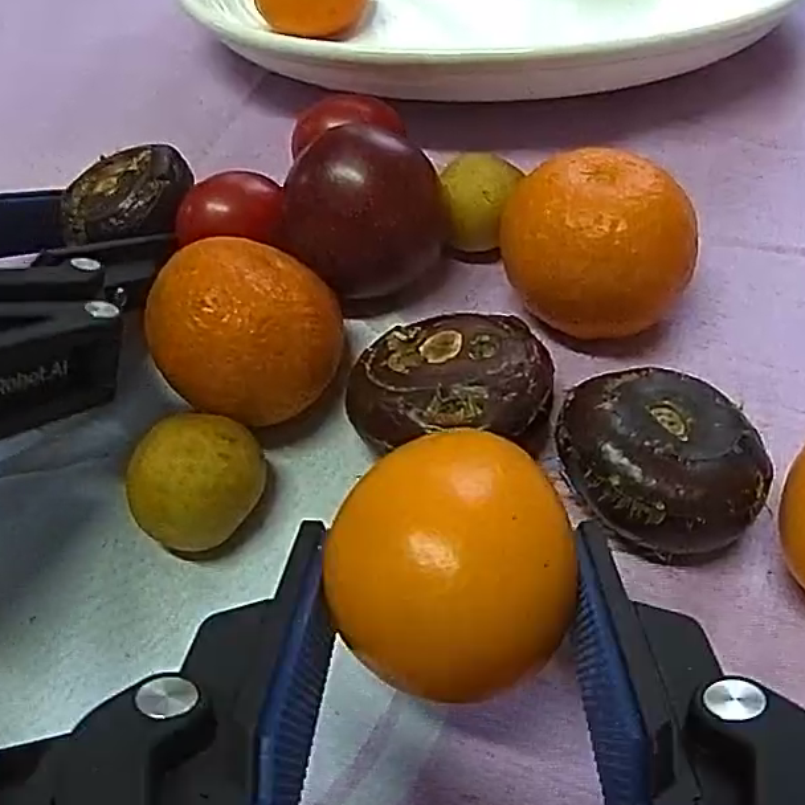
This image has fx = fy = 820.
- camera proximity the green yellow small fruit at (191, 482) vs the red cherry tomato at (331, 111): The green yellow small fruit.
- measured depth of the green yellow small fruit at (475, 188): 20.1 cm.
